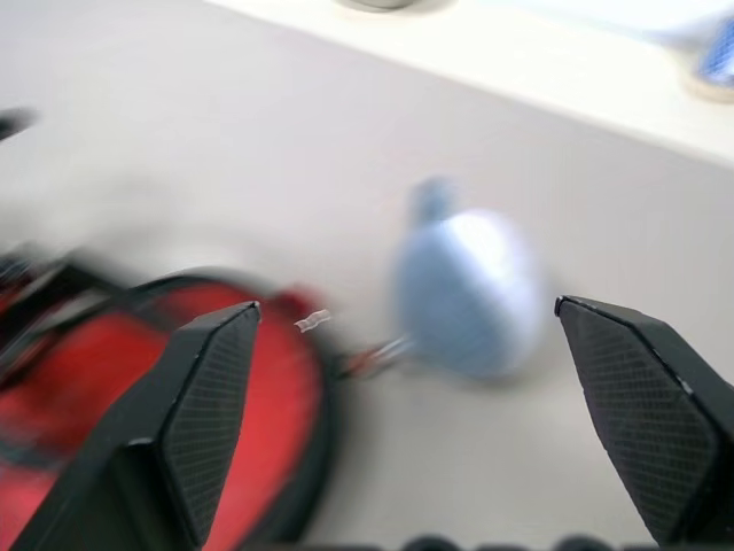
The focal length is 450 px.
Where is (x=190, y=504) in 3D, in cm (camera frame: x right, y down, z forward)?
(-2.5, 3.4, 6.6)

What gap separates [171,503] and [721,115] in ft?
1.765

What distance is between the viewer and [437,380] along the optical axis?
0.231m

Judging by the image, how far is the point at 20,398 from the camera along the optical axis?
218 mm

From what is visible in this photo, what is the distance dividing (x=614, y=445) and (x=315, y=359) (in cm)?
16.5

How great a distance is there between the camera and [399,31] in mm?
506

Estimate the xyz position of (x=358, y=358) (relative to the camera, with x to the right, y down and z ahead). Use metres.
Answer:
(-0.001, 0.044, 0.239)

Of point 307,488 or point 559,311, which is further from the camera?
point 307,488

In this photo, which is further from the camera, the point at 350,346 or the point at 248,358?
the point at 350,346

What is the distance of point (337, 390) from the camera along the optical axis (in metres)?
0.226

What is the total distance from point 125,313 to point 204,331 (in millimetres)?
200

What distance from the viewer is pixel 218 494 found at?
3.08 inches

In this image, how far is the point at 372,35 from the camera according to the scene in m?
0.498

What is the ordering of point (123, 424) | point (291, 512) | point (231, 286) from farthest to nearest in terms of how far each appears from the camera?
1. point (231, 286)
2. point (291, 512)
3. point (123, 424)

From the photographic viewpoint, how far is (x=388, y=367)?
0.778ft

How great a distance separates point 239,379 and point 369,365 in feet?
0.497

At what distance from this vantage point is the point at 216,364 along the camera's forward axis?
0.254 feet

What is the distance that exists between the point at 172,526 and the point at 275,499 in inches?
5.48

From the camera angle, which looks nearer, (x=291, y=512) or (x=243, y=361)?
(x=243, y=361)

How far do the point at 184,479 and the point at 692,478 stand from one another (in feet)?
0.237

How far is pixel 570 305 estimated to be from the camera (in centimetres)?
10.2

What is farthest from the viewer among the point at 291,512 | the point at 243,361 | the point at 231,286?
the point at 231,286

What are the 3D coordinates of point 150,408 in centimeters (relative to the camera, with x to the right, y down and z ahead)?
(-3.0, 1.9, 6.3)
